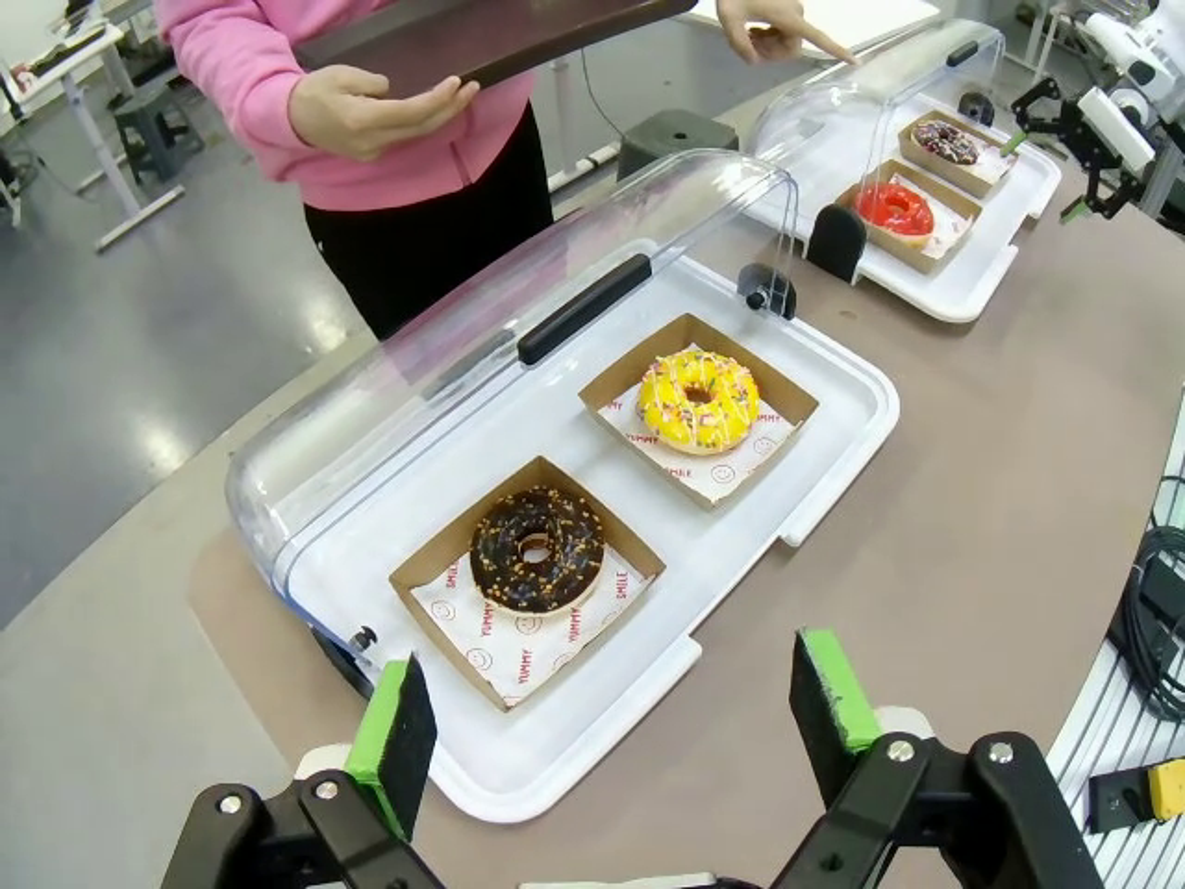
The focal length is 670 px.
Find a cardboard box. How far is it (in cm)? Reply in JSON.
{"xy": [686, 332], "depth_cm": 56.2}
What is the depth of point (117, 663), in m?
1.327
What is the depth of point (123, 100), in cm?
288.1
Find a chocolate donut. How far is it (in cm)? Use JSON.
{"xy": [537, 519], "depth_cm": 46.4}
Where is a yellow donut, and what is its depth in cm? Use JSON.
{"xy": [697, 399], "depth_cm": 52.2}
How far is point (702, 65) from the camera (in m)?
2.613
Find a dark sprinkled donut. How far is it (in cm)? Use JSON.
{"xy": [945, 139], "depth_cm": 71.5}
